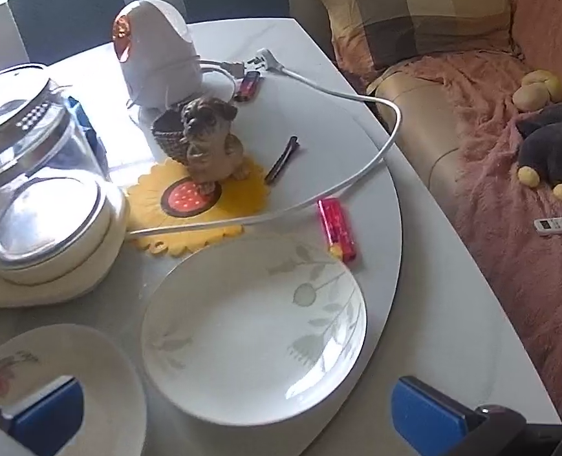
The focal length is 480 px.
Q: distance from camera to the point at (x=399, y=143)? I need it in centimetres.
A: 136.4 centimetres
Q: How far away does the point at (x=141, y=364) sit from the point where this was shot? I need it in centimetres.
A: 39.0 centimetres
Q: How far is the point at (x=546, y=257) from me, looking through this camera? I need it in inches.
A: 34.6 inches
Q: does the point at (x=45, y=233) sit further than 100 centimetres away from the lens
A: no
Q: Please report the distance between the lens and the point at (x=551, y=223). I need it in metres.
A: 0.924 metres
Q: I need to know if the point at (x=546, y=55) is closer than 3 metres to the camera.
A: yes
